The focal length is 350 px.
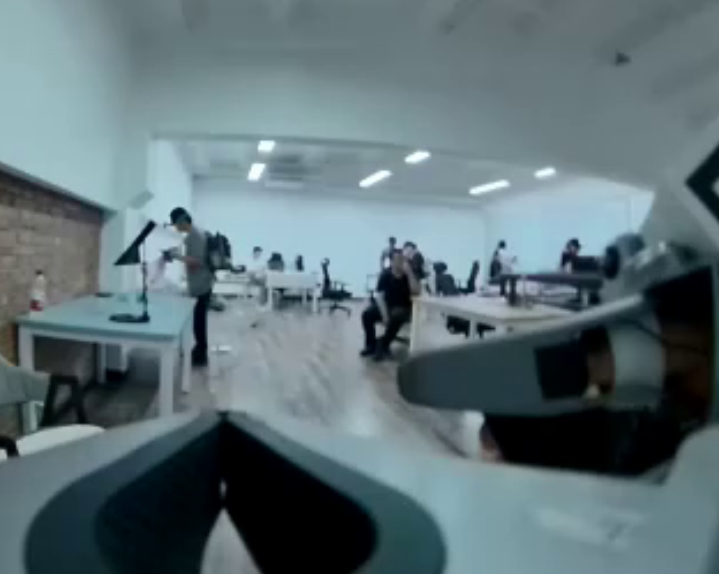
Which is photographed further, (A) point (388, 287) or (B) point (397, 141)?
(A) point (388, 287)

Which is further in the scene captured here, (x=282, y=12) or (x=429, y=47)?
(x=429, y=47)

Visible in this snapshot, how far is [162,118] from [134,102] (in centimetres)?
29.9

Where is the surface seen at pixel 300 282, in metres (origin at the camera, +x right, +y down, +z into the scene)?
(-0.922, -0.069, 5.620)

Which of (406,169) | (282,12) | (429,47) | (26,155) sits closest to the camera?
(26,155)

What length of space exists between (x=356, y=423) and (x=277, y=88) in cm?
271.0

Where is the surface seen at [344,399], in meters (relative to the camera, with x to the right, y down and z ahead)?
(-0.090, 0.908, 2.865)

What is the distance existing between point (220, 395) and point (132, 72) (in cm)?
285.3

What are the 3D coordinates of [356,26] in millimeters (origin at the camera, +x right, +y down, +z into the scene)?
(152, -2419, 2884)

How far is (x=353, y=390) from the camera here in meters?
3.10

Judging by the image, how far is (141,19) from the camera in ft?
6.58

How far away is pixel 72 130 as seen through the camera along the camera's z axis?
4.166 feet

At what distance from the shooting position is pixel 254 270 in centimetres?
533.8

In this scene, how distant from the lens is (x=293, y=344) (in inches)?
170.82

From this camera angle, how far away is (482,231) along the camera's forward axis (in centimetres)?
669.4

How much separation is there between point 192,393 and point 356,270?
3824mm

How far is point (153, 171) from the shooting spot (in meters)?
2.43

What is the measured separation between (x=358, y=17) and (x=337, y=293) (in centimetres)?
399.9

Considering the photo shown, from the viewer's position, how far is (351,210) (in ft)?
19.05

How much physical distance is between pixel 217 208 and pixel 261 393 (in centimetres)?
341.6

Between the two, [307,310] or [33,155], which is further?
[307,310]

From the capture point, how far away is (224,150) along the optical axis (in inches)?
181.84

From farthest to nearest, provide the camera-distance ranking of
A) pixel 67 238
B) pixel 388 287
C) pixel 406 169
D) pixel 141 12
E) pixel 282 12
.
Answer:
pixel 406 169 → pixel 388 287 → pixel 282 12 → pixel 141 12 → pixel 67 238
